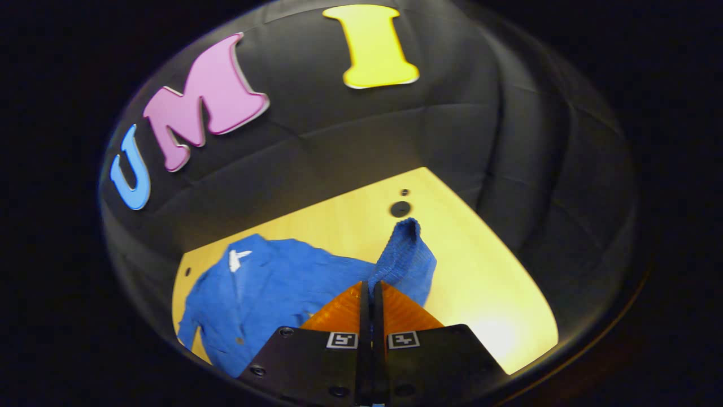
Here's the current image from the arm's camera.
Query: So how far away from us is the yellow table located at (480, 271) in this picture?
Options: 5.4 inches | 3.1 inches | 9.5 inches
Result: 9.5 inches
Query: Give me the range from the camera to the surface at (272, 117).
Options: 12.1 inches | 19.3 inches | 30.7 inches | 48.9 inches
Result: 12.1 inches
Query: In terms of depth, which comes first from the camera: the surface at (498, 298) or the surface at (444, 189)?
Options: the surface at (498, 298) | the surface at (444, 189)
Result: the surface at (498, 298)
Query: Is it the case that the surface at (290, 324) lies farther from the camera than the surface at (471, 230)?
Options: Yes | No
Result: No
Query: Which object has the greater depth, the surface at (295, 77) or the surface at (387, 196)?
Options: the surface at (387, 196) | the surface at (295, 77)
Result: the surface at (387, 196)
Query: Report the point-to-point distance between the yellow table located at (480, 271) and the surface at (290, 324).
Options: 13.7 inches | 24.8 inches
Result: 13.7 inches
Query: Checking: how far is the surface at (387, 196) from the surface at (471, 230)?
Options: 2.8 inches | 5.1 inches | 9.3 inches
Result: 9.3 inches
